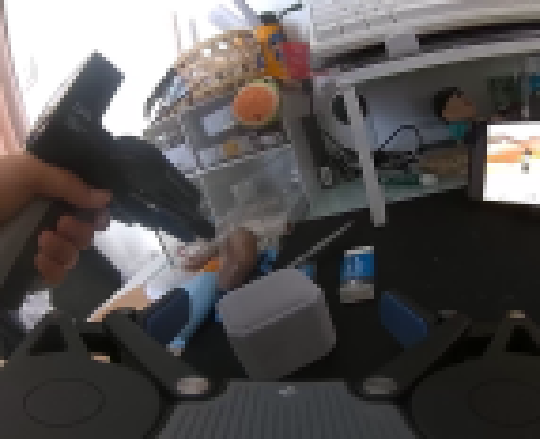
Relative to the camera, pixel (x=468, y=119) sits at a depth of 37.7 cm.
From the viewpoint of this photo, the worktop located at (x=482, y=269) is 17.5 cm away.
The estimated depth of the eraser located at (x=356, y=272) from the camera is 21.2 cm.
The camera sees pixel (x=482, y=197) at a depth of 23.1 cm.
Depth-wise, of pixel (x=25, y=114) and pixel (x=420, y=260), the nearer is pixel (x=420, y=260).
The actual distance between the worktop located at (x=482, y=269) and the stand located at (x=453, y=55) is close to 17.3 cm.
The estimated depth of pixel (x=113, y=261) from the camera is 81.8 cm.
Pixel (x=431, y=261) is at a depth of 20.7 cm.
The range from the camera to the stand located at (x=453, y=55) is 20.4 cm.
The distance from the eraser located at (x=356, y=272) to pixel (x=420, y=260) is 5.1 cm.
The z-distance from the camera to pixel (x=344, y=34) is 22.7 cm.
